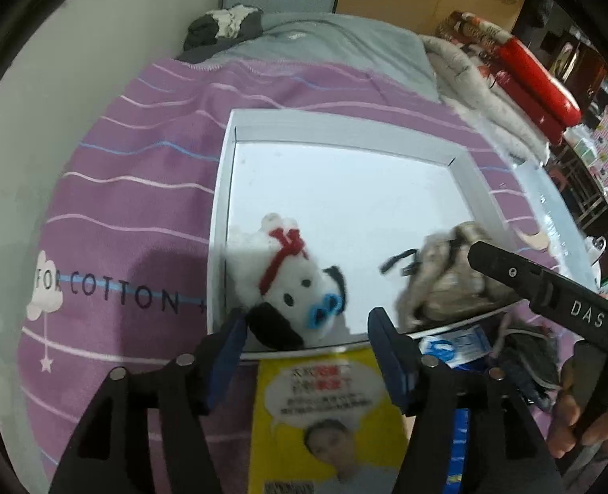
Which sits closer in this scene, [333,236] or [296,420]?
[296,420]

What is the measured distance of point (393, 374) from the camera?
75 millimetres

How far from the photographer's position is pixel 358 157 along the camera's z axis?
0.762ft

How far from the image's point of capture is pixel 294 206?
19.3 centimetres

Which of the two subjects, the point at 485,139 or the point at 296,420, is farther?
the point at 485,139

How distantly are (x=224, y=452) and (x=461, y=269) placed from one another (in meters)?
0.185

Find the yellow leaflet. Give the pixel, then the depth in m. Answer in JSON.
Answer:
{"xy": [325, 406], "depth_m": 0.088}

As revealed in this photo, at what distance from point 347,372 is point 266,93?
10.44 inches

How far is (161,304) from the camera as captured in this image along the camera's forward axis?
0.123 m

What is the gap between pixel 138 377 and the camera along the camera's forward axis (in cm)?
6.5

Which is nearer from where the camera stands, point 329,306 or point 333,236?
point 329,306

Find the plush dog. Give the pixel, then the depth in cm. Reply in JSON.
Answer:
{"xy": [287, 283], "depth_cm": 12.9}

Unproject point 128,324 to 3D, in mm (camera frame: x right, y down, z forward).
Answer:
(-99, 43, 107)

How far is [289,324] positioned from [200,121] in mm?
188

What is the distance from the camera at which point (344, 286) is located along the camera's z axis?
0.165 m

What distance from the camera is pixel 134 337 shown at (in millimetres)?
106

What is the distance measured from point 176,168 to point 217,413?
0.173m

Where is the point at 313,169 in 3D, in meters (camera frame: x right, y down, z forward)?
(0.009, -0.070, 0.214)

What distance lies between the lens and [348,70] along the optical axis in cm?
28.4
